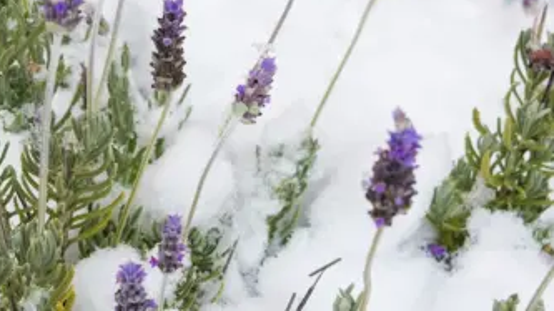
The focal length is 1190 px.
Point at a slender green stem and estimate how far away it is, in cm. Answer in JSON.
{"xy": [47, 130], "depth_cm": 36.2}
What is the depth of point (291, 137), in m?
0.47
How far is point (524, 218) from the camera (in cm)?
46.3
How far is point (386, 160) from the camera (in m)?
0.33
